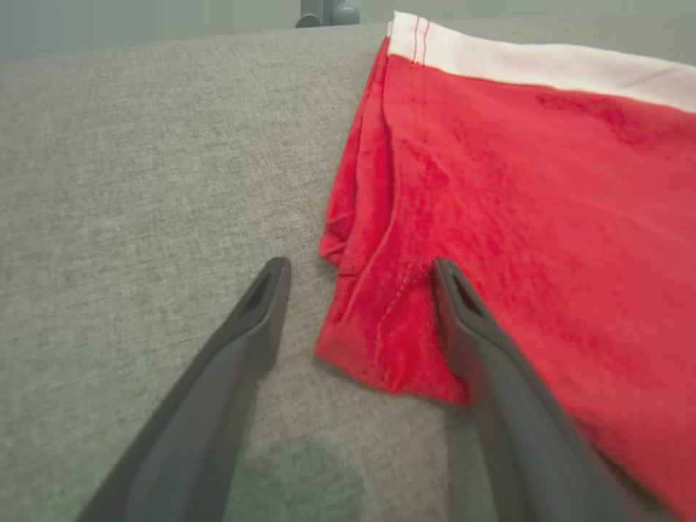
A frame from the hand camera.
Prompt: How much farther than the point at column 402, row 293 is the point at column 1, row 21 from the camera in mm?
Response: ~240mm

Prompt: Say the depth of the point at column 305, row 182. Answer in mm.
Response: ~120mm

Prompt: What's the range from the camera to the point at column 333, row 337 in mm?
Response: ~89mm

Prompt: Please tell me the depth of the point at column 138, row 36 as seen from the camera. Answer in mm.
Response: ~396mm

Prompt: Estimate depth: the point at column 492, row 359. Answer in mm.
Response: ~73mm

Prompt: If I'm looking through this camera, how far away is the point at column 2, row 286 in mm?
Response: ~89mm

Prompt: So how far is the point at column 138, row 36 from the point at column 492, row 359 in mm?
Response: ~509mm

